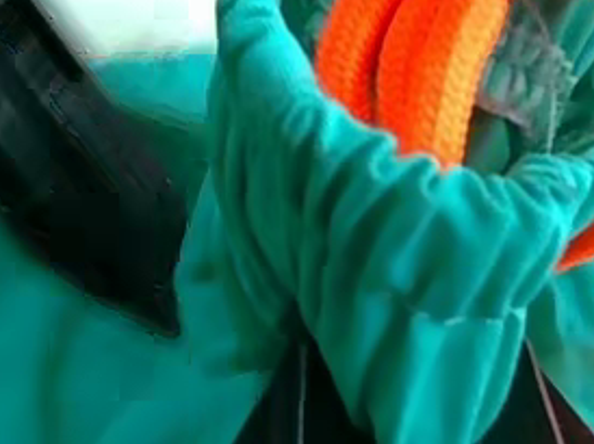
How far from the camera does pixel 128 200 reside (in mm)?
159

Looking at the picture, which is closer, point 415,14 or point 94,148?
point 415,14

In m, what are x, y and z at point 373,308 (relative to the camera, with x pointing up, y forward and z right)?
(-0.006, 0.062, 0.006)

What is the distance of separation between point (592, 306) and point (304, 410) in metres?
0.053

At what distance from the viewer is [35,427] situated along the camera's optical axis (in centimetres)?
14.8

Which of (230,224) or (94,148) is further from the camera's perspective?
(94,148)

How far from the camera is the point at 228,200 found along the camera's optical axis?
3.00 inches

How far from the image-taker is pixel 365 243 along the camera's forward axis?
0.202 ft

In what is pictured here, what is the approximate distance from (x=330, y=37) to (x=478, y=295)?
0.028 metres

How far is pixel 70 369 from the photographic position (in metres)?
0.153

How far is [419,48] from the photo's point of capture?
0.072 meters

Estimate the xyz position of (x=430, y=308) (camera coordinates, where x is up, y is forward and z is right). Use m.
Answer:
(-0.006, 0.061, 0.010)

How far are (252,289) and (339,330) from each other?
0.017 meters

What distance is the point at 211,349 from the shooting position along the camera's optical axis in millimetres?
92

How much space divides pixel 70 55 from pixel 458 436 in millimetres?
132

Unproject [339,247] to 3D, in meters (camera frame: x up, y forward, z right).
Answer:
(-0.002, 0.063, 0.003)

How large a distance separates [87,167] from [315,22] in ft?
0.294

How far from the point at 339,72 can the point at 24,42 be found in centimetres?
11.0

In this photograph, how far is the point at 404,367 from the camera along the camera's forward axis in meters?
0.061

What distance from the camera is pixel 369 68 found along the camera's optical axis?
7.5 centimetres
